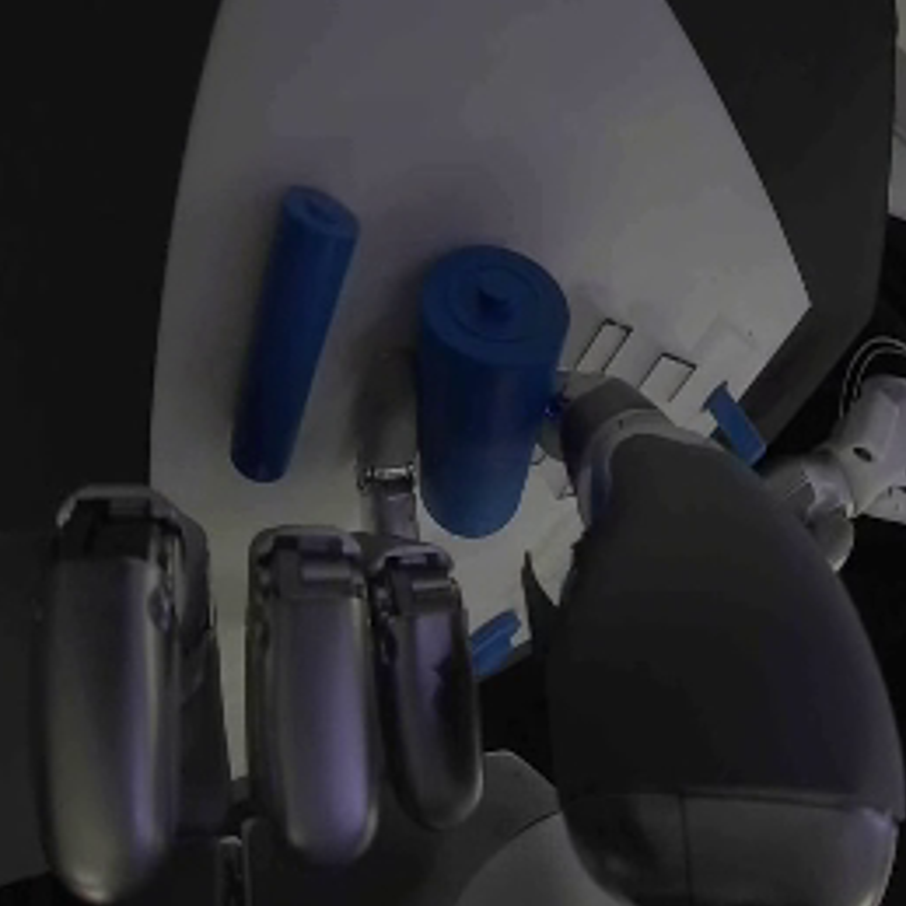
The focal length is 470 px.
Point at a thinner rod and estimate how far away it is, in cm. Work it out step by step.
Location: (288, 330)
Edge pixels: (245, 478), (326, 196)
Apparent size = sqrt((326 - 245)**2 + (478 - 196)**2) = 293 px
Physical size ~ 5.2 cm
Distance from the camera = focal length * physical size / apparent size = 470 * 5.2 / 293 = 8.3 cm
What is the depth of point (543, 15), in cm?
7.5
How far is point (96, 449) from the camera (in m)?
0.084
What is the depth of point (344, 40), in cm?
6.1
